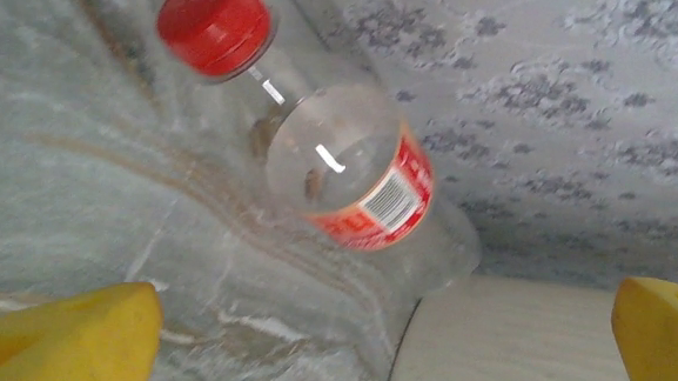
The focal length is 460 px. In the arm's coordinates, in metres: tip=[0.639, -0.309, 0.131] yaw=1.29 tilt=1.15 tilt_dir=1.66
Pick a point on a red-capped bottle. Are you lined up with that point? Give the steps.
Red-capped bottle: at (342, 168)
Where the gripper would land, going straight down: (84, 236)
Error right in the image ≈ 0.068 m
Error up in the image ≈ 0.012 m
Image right, in the arm's axes = (cos(yaw), sin(yaw)) = (cos(1.29), sin(1.29)) = (0.277, 0.961)
Image up, in the arm's axes = (-sin(yaw), cos(yaw)) = (-0.961, 0.277)
Move = error right × image right + error up × image up = 0.068 × (0.277, 0.961) + 0.012 × (-0.961, 0.277) = (0.007, 0.069) m
Target = tip + move = (0.639, -0.309) + (0.007, 0.069) = (0.646, -0.240) m
Distance to move = √(0.007² + 0.069²) = 0.069 m
Lined up (within 0.02 m)? 0.069 ≥ 0.02, so no
